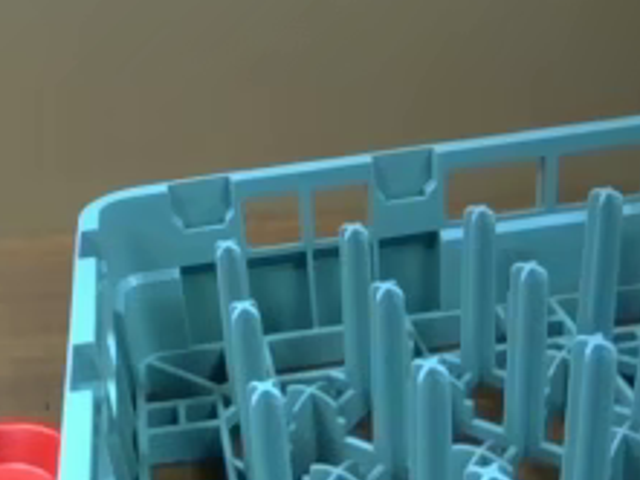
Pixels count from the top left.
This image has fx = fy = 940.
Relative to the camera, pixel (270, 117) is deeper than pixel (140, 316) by 0.183 meters.
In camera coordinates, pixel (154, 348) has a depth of 0.436 meters.
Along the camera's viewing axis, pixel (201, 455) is 0.399 meters out.
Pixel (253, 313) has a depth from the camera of 0.375 meters.
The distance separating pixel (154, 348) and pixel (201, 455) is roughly 0.061 meters.
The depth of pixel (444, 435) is 0.304 meters.
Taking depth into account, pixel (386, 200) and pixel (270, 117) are 0.190 meters apart.
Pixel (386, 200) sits 0.444 meters from the camera.
